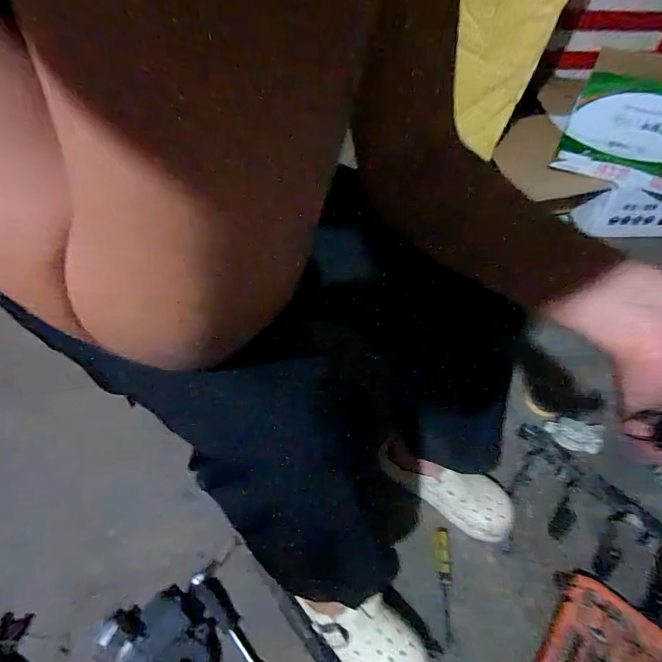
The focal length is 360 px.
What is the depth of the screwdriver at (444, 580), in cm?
60.4
